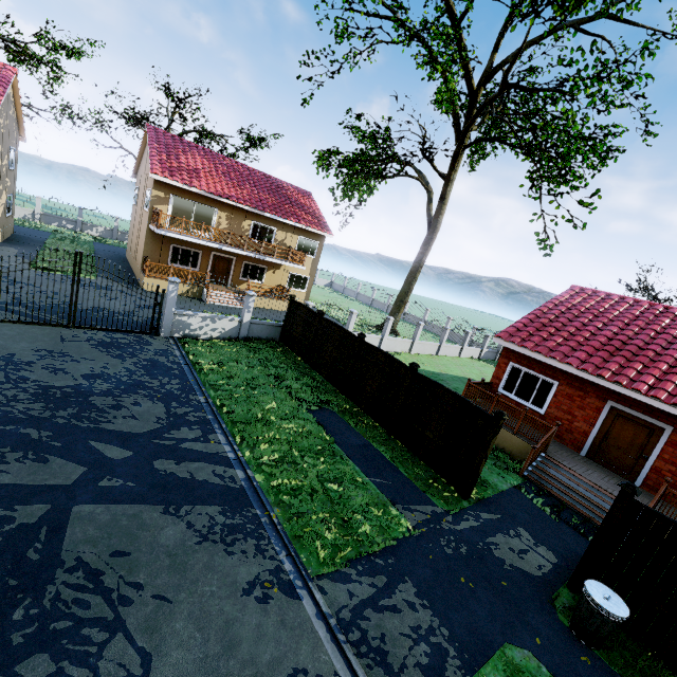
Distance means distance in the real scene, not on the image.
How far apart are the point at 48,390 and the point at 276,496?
6504 millimetres

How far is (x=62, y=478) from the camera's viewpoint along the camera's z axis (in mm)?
6277

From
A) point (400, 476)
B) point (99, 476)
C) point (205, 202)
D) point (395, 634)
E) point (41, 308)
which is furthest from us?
point (205, 202)

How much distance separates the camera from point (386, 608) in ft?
18.5

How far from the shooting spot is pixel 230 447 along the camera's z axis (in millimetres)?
8586

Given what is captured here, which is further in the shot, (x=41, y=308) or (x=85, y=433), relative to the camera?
(x=41, y=308)

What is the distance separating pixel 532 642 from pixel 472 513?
2934 mm

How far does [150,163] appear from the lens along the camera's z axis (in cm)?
2047

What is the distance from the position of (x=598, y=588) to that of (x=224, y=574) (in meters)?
6.60

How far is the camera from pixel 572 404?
12.7 metres

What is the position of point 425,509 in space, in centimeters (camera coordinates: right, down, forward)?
(213, 418, 827)

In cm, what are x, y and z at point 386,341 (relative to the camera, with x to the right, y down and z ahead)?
(321, 18, 2255)

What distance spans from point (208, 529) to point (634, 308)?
17966 mm

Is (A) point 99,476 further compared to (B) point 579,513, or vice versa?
(B) point 579,513

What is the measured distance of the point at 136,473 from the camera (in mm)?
6910

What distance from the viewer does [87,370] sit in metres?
10.0

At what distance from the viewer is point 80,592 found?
4.64 m

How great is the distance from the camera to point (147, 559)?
5.34 meters

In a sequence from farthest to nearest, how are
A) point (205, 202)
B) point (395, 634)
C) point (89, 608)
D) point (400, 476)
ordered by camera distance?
point (205, 202), point (400, 476), point (395, 634), point (89, 608)

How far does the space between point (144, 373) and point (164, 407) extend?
2176 mm

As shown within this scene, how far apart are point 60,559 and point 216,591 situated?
90.8 inches

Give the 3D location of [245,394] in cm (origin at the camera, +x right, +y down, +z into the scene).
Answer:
(-308, 185, 1127)

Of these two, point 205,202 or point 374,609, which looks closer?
point 374,609
